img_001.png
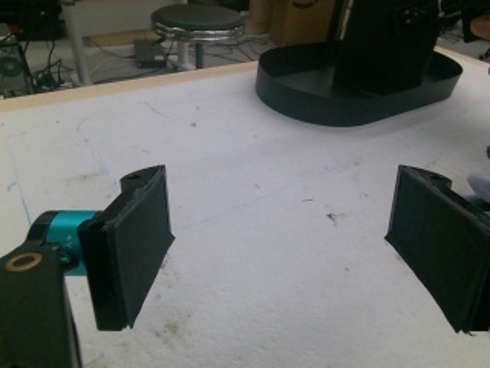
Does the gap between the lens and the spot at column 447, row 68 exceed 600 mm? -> No.
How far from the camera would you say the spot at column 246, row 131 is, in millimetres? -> 310 mm.
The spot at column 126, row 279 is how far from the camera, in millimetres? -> 75 mm.
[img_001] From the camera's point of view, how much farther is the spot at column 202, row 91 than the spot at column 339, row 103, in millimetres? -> 57 mm.
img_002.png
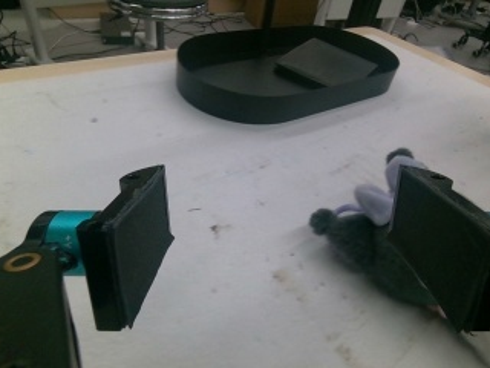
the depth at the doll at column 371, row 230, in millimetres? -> 199 mm.
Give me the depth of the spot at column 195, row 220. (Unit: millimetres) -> 219 mm.
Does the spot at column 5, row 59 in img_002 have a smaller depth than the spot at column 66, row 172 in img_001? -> No.
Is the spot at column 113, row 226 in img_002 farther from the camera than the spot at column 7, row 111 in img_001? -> No.
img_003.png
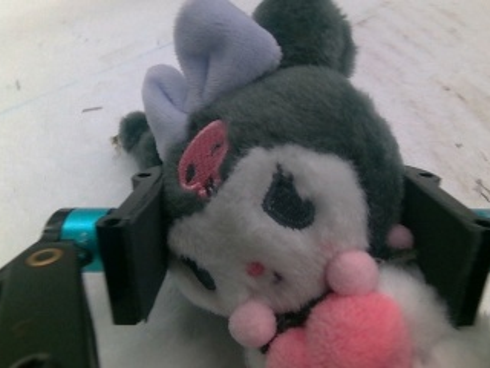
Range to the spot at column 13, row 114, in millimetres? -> 142 mm.
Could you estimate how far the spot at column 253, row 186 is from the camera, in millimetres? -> 73 mm.
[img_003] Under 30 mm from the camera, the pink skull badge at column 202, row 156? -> No.
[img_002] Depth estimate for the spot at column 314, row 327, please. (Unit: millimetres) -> 175 mm.
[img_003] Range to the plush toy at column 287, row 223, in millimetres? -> 73 mm.
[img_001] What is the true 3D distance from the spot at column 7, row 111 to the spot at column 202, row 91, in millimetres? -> 186 mm.
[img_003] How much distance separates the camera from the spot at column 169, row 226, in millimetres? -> 84 mm.
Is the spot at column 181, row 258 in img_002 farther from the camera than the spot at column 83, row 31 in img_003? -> Yes.
